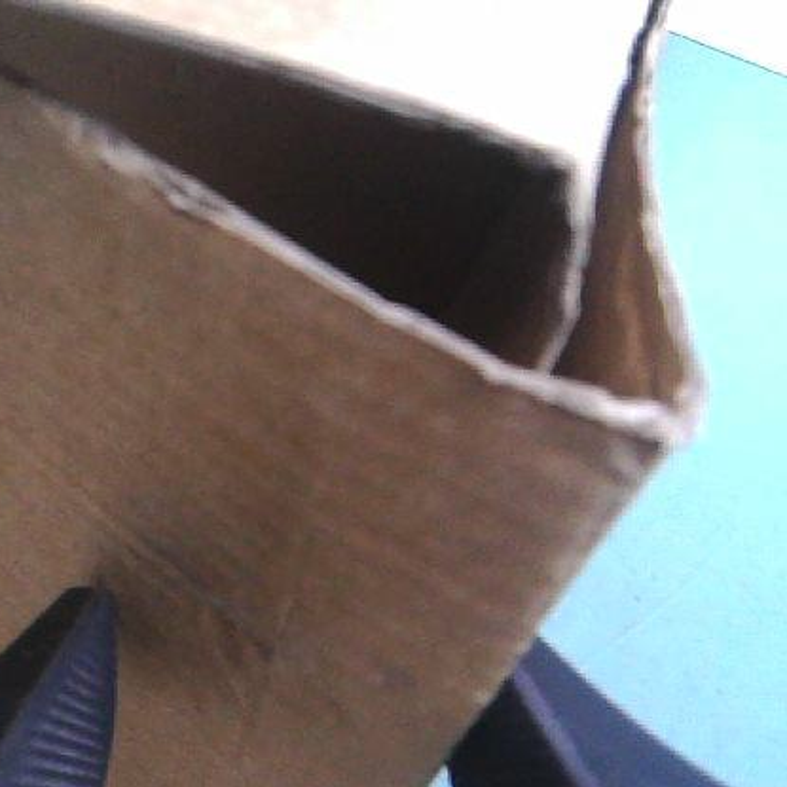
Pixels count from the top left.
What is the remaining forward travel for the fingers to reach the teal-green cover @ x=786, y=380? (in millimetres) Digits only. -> 207
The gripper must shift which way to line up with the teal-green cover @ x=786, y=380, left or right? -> right
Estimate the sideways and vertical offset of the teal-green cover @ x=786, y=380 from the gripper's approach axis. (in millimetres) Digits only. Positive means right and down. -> (176, 33)
